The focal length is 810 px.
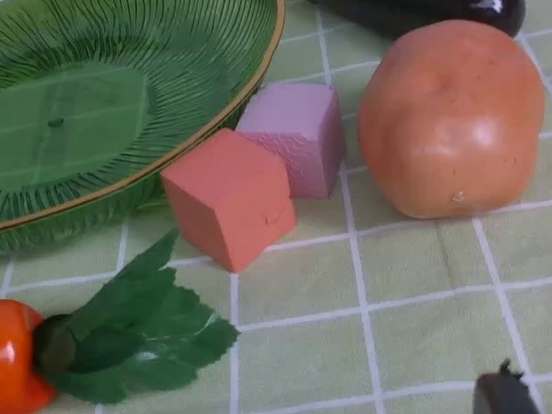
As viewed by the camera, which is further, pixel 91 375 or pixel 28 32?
pixel 28 32

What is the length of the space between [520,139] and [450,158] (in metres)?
0.026

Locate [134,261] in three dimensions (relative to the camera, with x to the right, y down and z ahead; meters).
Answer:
(-0.043, 0.017, 0.249)

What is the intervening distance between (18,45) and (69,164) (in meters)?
0.118

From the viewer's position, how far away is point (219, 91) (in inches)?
16.08

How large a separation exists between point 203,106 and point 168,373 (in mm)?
165

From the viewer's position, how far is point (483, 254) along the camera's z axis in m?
0.298

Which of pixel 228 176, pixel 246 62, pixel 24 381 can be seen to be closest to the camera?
pixel 24 381

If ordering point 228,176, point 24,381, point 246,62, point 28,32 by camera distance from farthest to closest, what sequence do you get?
point 28,32 → point 246,62 → point 228,176 → point 24,381

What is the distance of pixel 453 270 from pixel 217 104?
0.159 m

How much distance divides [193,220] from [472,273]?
0.351 feet

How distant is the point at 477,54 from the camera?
11.43 inches

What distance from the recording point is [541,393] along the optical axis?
251 millimetres

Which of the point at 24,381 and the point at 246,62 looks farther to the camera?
the point at 246,62

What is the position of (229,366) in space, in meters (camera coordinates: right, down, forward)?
(-0.016, 0.056, 0.281)

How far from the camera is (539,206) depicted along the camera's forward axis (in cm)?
31.1

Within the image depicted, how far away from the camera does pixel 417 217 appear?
31.8cm

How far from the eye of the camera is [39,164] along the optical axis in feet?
1.299

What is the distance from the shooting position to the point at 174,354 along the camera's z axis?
280mm

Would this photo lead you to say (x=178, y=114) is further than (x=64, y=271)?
Yes

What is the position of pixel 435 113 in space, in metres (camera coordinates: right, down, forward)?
(0.054, -0.032, 0.277)

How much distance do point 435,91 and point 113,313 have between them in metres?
0.131

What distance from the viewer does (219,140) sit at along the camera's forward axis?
0.322 metres
